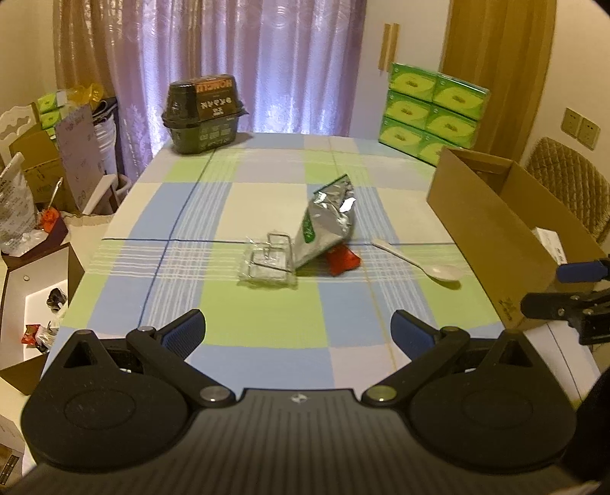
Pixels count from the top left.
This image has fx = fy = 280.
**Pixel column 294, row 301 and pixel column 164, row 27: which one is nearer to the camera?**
Closer: pixel column 294, row 301

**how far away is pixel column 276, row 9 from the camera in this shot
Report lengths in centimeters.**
I'd estimate 108.6 centimetres.

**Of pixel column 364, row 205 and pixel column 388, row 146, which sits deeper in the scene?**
Pixel column 388, row 146 is further away.

